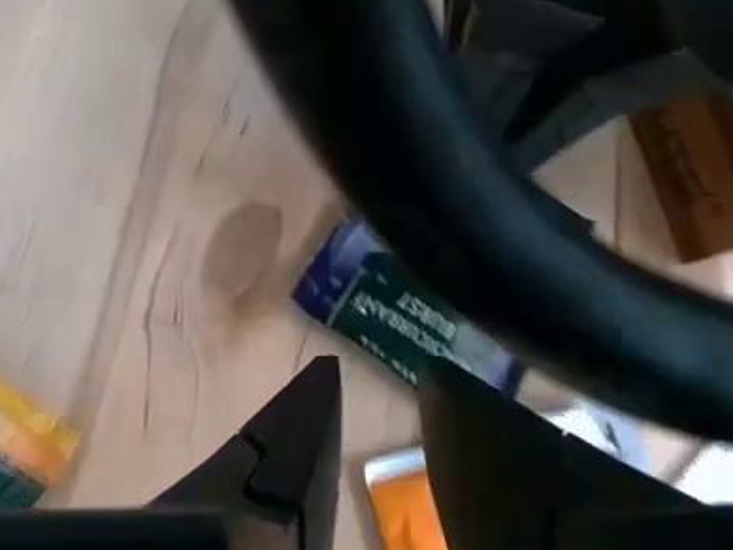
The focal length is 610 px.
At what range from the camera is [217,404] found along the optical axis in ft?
0.47

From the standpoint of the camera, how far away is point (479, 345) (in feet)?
0.54

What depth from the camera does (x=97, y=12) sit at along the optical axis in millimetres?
157

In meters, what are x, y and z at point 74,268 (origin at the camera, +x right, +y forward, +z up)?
(-0.068, 0.139, 0.002)

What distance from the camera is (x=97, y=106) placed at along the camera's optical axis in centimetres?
15.1

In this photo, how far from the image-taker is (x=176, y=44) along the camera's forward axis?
16.2 centimetres

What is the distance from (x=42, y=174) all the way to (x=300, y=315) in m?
0.07

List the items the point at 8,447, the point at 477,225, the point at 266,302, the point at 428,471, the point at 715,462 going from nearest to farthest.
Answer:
the point at 477,225, the point at 428,471, the point at 8,447, the point at 266,302, the point at 715,462

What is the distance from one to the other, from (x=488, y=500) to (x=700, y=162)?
0.16 metres

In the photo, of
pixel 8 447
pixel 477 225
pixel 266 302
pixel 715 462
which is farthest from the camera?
pixel 715 462

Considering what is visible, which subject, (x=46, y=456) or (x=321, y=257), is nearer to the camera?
(x=46, y=456)

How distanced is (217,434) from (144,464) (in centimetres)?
1.7

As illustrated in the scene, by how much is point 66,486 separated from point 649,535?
122 millimetres

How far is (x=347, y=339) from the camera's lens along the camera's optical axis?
0.514 feet

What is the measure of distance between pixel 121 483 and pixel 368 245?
0.268 feet

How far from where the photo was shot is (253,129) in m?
0.16

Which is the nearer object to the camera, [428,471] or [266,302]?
[428,471]

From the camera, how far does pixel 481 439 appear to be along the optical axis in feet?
0.25

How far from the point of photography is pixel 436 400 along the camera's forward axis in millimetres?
92

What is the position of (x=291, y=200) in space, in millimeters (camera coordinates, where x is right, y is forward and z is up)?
(-20, 162, 20)

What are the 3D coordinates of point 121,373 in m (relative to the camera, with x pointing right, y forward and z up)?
(-0.056, 0.137, -0.023)

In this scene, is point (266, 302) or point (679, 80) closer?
point (679, 80)

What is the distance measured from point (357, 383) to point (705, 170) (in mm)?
124
